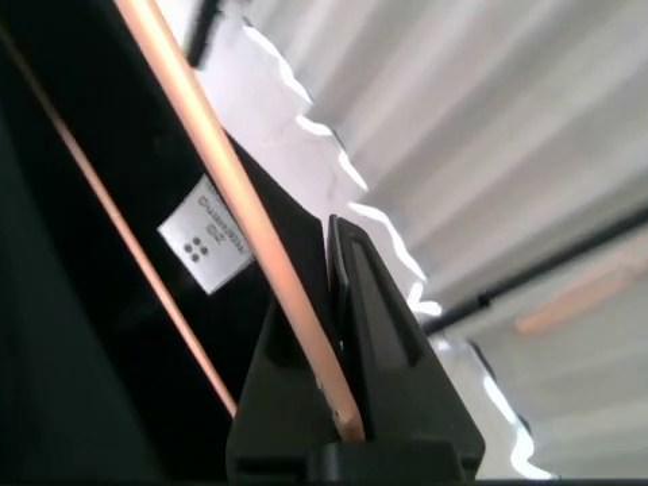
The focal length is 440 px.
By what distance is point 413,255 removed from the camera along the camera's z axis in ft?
5.196

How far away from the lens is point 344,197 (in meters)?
1.617

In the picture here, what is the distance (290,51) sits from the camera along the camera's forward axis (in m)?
1.737

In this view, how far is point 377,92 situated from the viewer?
151.1 centimetres

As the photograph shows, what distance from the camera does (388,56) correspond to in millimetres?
1435

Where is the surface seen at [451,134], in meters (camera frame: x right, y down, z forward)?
(0.380, -0.328, 1.350)

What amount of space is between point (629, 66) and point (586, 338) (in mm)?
673

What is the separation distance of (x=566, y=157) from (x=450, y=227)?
403 mm

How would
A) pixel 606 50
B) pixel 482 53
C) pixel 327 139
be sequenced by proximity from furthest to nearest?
pixel 327 139, pixel 482 53, pixel 606 50

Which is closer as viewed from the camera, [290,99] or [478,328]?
[478,328]

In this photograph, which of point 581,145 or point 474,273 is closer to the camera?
point 581,145

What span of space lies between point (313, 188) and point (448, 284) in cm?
55.9

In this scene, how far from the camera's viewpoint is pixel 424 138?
4.627 ft

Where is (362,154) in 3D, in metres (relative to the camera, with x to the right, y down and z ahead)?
(0.139, -0.329, 1.641)

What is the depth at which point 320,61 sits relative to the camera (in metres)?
1.630

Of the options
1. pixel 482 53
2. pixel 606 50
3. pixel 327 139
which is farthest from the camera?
pixel 327 139

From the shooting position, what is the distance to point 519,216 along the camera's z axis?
126.6 cm

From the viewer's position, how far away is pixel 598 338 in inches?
46.93

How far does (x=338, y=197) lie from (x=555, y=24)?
80.6cm

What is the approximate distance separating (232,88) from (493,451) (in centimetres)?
151.8

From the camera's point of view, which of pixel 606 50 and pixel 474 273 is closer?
pixel 606 50

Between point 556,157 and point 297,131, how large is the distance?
88.5 cm

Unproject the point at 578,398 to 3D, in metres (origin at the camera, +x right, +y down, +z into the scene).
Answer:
(0.709, 0.436, 1.278)
